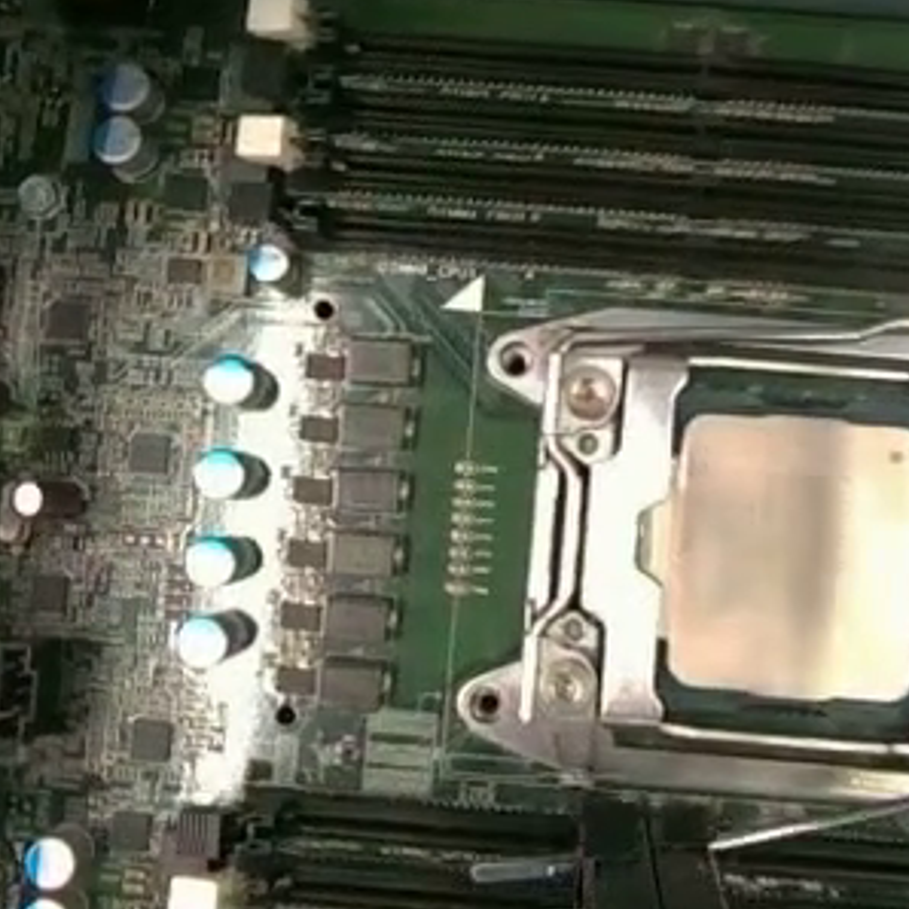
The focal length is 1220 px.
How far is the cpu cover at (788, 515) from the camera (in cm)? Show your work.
Actual size ≈ 7.4 cm
Edges: (774, 793), (799, 330)
Size in pixels = √((799 − 774)² + (793 − 330)²) = 464 px
Depth = focal length × actual size ÷ size in pixels = 1220 × 7.4 ÷ 464 = 19.5 cm
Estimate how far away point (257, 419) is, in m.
0.198
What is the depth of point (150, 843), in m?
0.192
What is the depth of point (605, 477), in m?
0.191
